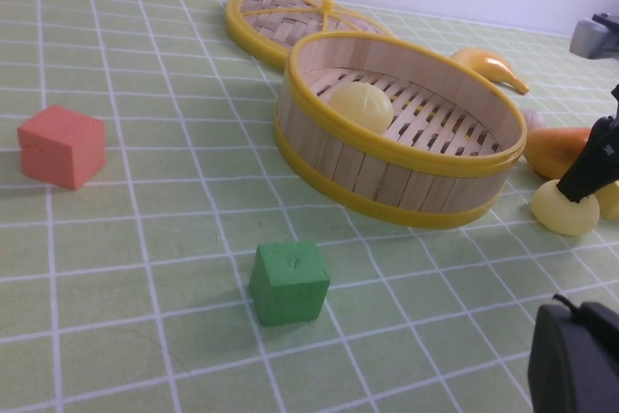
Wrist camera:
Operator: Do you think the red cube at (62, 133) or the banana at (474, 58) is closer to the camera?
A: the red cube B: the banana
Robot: A
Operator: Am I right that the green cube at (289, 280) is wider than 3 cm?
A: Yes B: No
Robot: A
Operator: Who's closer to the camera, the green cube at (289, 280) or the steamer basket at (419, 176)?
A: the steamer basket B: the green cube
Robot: B
